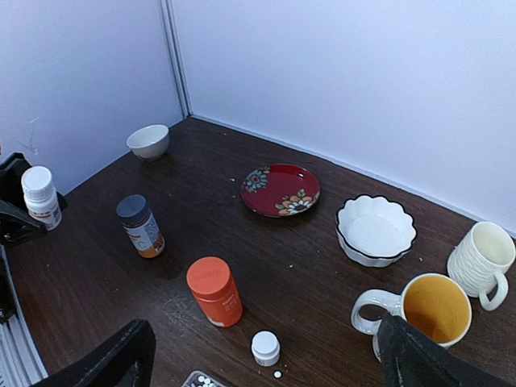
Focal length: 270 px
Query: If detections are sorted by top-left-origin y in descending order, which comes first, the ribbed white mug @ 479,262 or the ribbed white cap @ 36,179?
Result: The ribbed white mug.
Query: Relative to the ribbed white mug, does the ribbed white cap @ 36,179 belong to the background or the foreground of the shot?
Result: The foreground.
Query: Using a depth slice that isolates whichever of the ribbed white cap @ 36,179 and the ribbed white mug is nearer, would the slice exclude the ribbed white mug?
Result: Yes.
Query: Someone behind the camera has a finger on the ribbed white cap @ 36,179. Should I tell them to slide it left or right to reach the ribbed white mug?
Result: Right.
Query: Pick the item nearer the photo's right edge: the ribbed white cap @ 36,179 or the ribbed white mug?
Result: The ribbed white mug.
